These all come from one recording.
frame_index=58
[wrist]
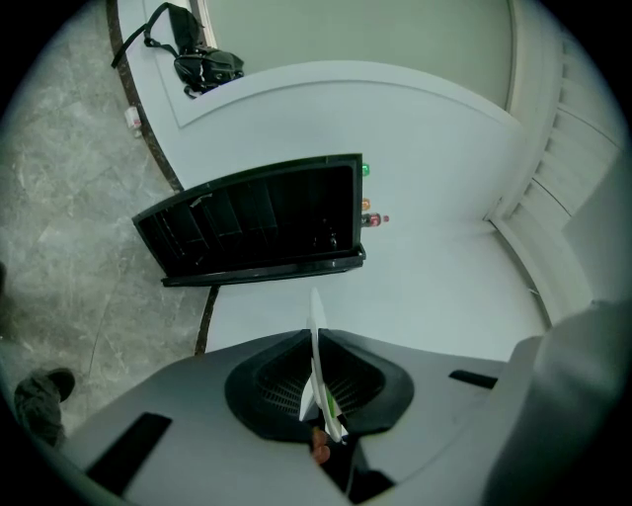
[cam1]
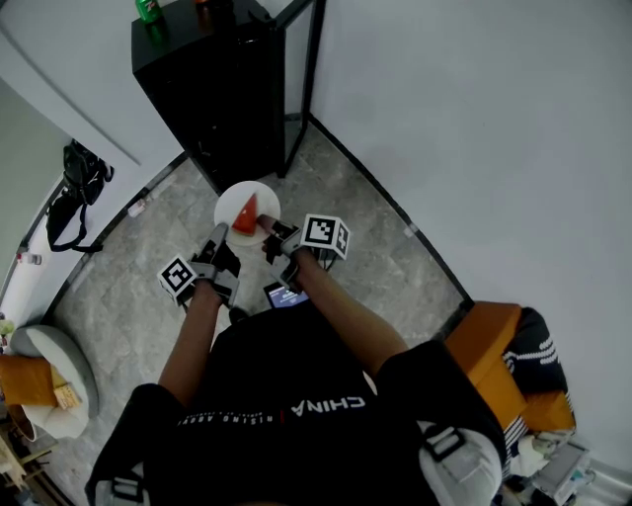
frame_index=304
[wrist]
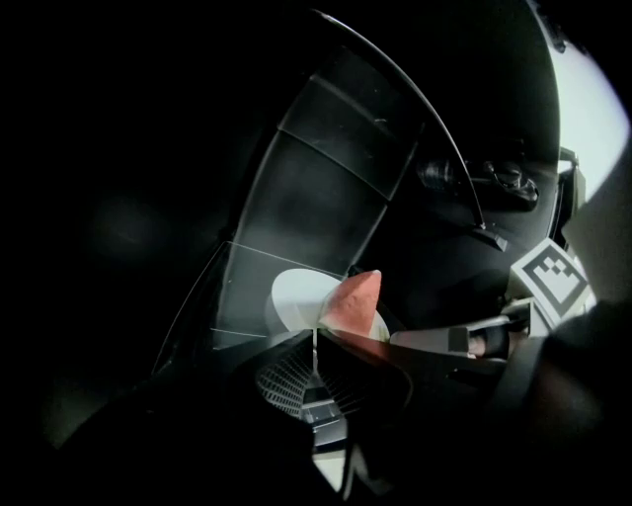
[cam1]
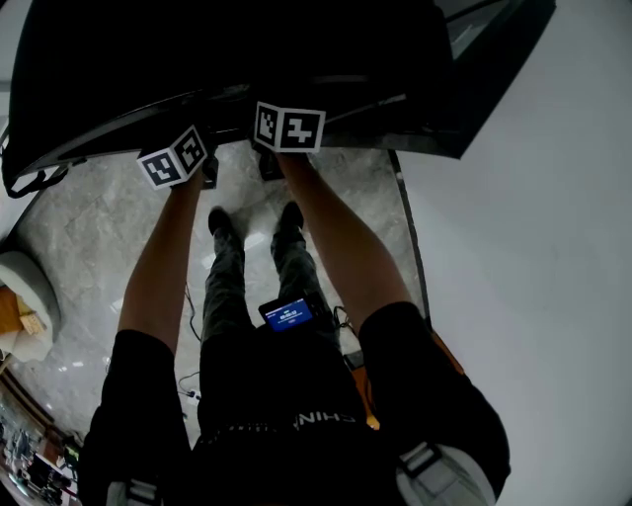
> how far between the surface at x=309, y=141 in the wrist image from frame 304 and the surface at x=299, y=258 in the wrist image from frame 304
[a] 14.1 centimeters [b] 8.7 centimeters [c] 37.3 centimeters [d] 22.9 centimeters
[d]
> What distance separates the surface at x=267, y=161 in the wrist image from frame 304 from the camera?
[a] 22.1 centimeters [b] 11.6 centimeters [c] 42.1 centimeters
[a]
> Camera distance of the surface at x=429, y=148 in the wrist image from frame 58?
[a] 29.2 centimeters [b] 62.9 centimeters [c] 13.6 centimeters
[b]
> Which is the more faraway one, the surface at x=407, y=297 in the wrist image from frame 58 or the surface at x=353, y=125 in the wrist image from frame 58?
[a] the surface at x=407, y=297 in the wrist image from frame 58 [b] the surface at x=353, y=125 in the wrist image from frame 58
[a]
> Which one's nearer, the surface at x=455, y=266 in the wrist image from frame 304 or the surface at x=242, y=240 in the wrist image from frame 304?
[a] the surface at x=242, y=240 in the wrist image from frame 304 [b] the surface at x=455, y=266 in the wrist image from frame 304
[b]
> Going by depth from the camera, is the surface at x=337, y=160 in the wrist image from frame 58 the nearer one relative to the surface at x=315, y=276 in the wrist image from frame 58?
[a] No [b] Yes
[b]
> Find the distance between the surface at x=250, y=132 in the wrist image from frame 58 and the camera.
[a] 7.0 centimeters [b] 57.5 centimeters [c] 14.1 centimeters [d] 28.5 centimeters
[b]
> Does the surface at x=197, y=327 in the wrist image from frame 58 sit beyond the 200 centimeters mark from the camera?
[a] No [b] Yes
[a]
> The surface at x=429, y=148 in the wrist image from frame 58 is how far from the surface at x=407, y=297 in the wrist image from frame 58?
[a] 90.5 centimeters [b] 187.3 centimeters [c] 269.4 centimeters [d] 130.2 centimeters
[a]
